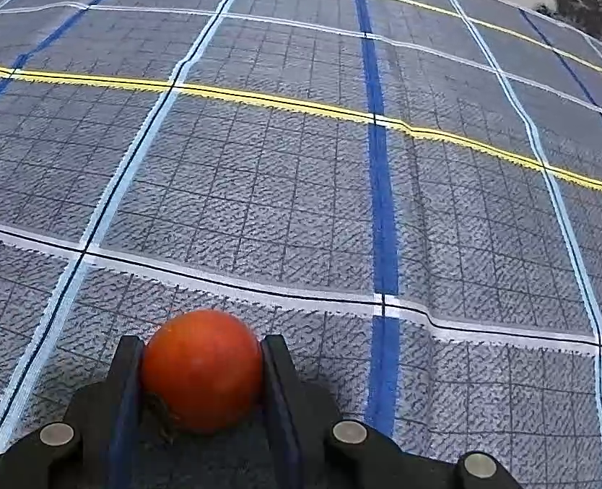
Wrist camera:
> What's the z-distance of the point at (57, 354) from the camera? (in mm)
116 millimetres
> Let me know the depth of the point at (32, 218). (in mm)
146 millimetres
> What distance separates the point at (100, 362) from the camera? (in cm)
11.8 centimetres
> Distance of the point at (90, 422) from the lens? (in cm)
7.5 centimetres
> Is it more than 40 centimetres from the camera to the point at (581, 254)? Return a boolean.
false
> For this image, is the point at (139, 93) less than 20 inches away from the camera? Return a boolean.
true
